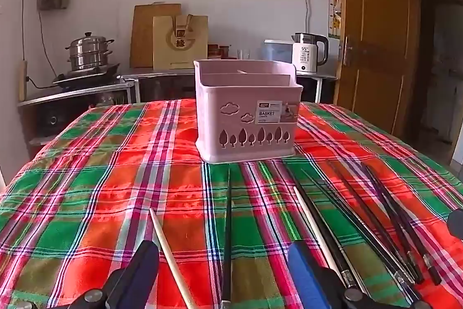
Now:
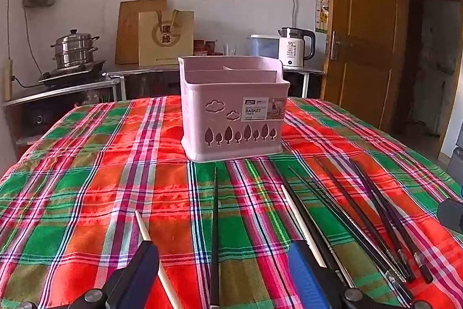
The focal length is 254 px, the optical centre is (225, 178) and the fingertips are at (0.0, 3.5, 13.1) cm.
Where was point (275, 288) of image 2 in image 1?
[286, 285]
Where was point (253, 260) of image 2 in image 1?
[265, 258]
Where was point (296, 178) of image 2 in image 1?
[308, 180]
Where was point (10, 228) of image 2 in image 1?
[24, 222]
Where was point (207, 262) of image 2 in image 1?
[220, 259]
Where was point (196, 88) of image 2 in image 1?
[211, 90]
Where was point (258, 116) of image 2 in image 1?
[272, 119]
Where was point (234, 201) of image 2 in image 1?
[247, 201]
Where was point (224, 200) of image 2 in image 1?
[237, 200]
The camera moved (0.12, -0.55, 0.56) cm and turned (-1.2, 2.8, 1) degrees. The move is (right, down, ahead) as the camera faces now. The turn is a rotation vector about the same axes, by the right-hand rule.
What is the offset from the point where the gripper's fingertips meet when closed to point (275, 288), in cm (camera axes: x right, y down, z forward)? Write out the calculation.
In image 1: (286, 285)
Lens distortion: significant, but it mostly cancels in the depth
Without the rotation = (286, 285) rotated by (1.2, -2.8, -1) degrees = (274, 277)
Parallax in y = 277 − 288 = -11 px
Pixels from centre = 277 − 178 = 99 px
Depth = (focal length × move down − pixels from centre × move ahead) / parallax = (254 × (-0.55) − 99 × 0.56) / (-11) = (-139.7 − 55.44) / (-11) = -195.14 / (-11) = 17.7 cm
Right of the camera ≈ 3.8 cm
Down from the camera ≈ 8.3 cm
Offset = (right, down, depth) − fingertips = (3.8, 8.3, 17.7) − (0.0, 3.5, 13.1) = (3.8, 4.8, 4.6) cm
Between the fingers? no
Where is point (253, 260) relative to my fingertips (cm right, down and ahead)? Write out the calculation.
In image 1: (265, 258)
Lens distortion: small
Without the rotation = (265, 258) rotated by (1.2, -2.8, -1) degrees = (253, 251)
Parallax in y = 251 − 260 = -9 px, too small to triangulate
Estimated depth ≈ 20.8 cm
Right of the camera ≈ 2.4 cm
Down from the camera ≈ 7.0 cm
Offset = (right, down, depth) − fingertips = (2.4, 7.0, 20.8) − (0.0, 3.5, 13.1) = (2.4, 3.5, 7.7) cm
Between the fingers? no
